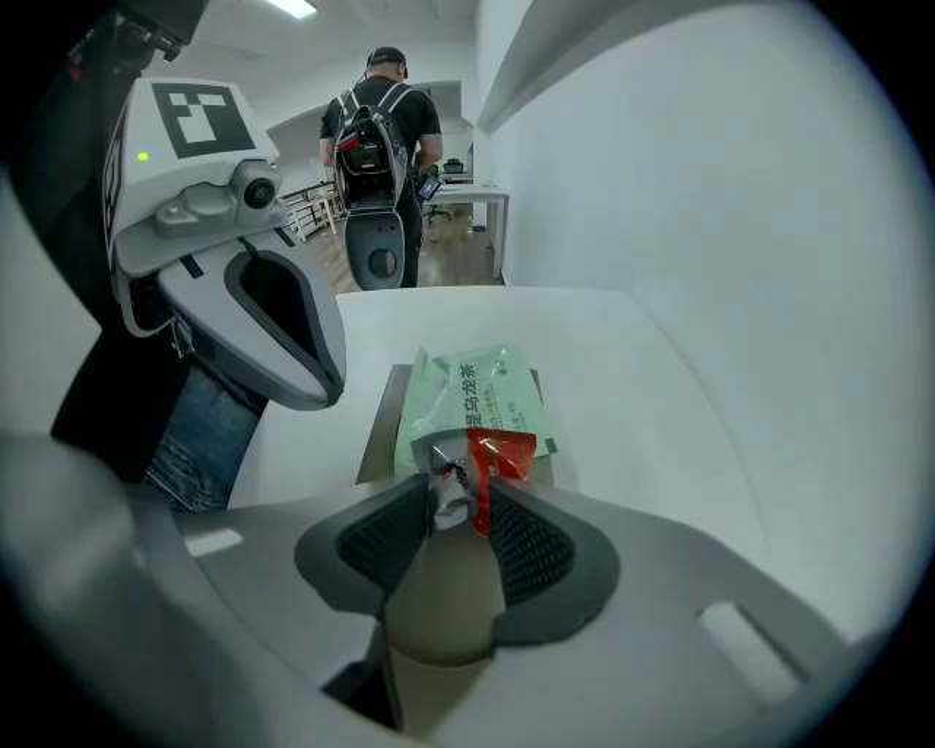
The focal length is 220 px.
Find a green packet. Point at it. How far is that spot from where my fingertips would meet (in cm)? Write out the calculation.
Where the fingertips would meet: pixel (447, 473), depth ≈ 10.7 cm
Green packet: pixel (485, 387), depth ≈ 15.2 cm
Ahead = object depth − fingertip depth = 15.2 − 10.7 = 4.5 cm
Right of the fingertips ≈ 2.4 cm
Down from the fingertips ≈ -4.1 cm
Distance = √(ahead² + right² + down²) = √(4.5² + 2.4² + (-4.1)²) = 6.5 cm
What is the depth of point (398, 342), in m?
0.292
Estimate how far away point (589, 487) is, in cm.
16.6
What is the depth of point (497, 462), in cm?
11.8
